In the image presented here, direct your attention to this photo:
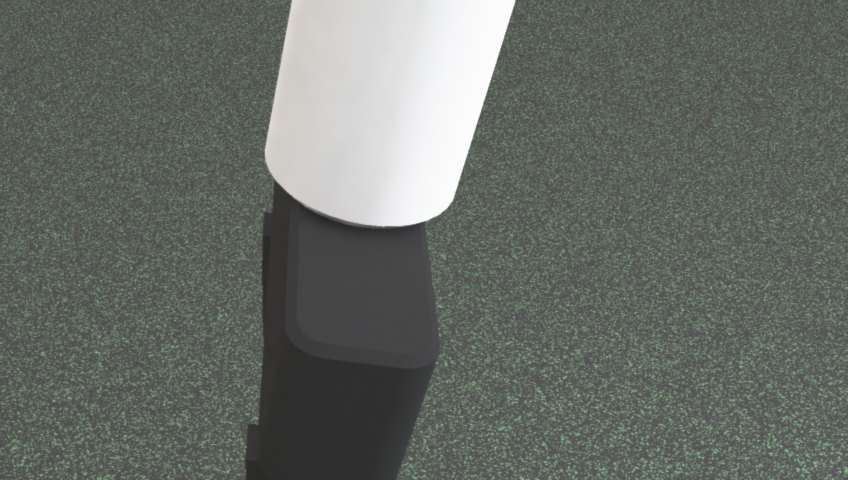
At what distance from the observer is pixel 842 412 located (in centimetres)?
100.9

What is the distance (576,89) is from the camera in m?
2.077

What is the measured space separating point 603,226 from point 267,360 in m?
1.236

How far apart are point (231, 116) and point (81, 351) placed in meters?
0.857

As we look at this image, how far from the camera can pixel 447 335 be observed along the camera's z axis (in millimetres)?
1149

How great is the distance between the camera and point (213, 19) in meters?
2.689

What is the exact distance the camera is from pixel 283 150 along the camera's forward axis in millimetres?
222

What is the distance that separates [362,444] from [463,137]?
65 mm

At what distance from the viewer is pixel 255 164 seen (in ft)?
5.460

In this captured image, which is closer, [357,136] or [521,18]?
[357,136]

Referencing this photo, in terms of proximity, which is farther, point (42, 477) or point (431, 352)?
point (42, 477)

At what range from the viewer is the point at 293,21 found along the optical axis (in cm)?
21.1

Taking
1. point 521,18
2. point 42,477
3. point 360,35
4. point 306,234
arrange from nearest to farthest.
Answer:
1. point 360,35
2. point 306,234
3. point 42,477
4. point 521,18

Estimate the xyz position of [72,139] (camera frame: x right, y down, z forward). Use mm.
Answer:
(-580, -166, 1780)

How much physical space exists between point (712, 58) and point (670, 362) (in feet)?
4.507

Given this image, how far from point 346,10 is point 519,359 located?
92.5 cm

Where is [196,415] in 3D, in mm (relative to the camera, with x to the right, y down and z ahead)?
(-211, 163, 1002)

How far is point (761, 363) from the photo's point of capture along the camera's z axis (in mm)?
1094

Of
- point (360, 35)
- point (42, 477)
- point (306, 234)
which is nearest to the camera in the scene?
point (360, 35)

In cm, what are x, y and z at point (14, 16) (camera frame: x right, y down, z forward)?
(-103.3, -56.4, 272.0)

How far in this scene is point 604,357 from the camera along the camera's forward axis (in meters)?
1.105

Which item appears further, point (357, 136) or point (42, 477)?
point (42, 477)

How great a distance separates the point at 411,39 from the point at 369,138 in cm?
2.3
